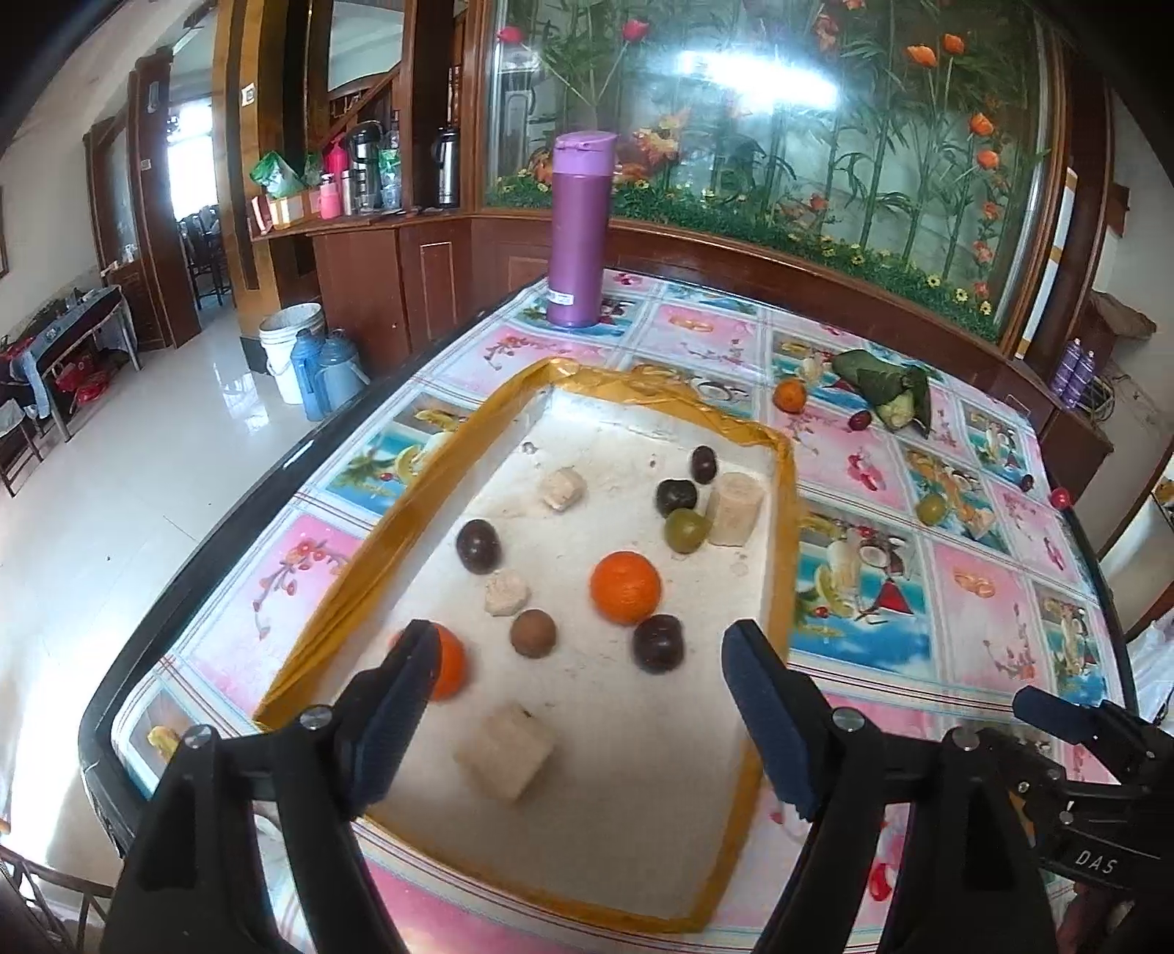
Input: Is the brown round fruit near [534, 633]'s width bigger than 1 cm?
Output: Yep.
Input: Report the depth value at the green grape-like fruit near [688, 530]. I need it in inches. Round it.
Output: Its depth is about 10 in.
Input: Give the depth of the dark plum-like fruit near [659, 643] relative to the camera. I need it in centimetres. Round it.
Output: Looks like 19 cm.
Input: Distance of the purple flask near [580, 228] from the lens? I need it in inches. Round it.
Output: That's 16 in.
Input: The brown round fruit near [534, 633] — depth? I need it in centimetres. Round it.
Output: The camera is 20 cm from the brown round fruit near [534, 633].
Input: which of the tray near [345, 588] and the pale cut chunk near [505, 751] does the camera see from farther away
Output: the tray
